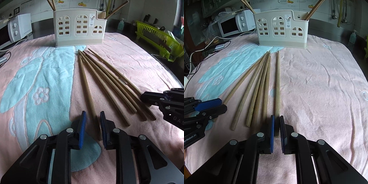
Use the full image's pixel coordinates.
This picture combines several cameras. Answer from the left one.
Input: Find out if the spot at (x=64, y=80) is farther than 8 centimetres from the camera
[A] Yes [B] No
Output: [A] Yes
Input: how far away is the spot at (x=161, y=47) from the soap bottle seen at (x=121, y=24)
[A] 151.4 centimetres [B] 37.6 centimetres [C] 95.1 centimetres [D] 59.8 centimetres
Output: [D] 59.8 centimetres
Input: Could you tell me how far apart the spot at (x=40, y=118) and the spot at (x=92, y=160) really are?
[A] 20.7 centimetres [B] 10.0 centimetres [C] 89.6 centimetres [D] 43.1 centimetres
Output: [B] 10.0 centimetres
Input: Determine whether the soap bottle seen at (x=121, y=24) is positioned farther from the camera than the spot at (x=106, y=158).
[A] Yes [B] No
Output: [A] Yes
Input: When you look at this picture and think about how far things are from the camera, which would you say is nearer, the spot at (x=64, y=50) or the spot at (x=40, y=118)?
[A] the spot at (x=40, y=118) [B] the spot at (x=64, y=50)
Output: [A] the spot at (x=40, y=118)
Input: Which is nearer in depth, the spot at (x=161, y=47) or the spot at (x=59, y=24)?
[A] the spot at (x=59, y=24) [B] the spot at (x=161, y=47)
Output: [A] the spot at (x=59, y=24)
